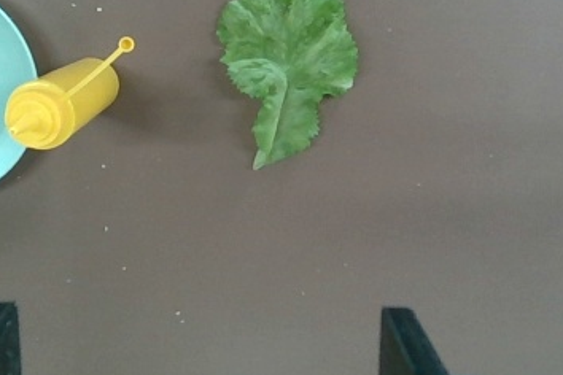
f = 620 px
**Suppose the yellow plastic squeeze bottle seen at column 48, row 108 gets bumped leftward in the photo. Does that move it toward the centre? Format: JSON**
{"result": "no"}

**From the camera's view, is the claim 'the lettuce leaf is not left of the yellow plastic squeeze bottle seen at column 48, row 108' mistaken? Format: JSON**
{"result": "no"}

